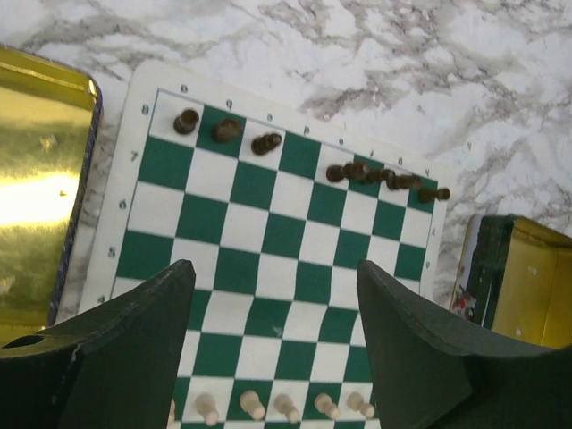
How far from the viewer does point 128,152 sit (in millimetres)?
295

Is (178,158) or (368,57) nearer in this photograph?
(178,158)

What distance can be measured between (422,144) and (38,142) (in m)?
0.348

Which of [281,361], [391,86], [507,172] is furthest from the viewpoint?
[507,172]

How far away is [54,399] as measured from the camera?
0.061 m

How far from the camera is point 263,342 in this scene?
1.115 ft

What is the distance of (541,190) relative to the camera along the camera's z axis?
19.44 inches

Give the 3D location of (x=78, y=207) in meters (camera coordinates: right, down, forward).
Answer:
(-0.128, -0.004, 0.240)

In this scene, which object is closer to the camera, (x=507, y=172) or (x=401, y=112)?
(x=401, y=112)

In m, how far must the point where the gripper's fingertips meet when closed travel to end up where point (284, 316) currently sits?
0.211

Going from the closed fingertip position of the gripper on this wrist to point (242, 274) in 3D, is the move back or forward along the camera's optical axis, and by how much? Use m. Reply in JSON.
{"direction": "forward", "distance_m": 0.182}

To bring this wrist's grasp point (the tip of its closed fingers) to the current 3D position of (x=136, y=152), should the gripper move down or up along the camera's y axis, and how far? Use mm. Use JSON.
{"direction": "up", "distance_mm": 68}

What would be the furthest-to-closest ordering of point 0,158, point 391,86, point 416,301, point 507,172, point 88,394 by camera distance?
1. point 507,172
2. point 391,86
3. point 0,158
4. point 416,301
5. point 88,394

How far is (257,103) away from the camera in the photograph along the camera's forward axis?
1.102 ft

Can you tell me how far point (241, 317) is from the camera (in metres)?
0.331

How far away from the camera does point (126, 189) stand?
0.967 feet

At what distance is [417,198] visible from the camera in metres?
0.408

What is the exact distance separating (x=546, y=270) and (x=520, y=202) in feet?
0.326

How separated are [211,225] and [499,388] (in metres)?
0.285

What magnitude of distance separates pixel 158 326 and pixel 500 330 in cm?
47.2

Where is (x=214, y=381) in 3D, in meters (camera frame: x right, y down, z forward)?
(-0.060, 0.139, 0.322)

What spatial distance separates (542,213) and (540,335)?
15.9 cm

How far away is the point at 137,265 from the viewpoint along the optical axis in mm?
297

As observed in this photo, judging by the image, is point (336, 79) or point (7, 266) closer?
point (7, 266)

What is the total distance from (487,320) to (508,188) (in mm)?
177

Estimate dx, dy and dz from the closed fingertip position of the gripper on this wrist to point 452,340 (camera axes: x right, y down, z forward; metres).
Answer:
(0.036, 0.003, -0.077)

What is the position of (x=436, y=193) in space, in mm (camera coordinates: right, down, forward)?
(153, -21, 389)
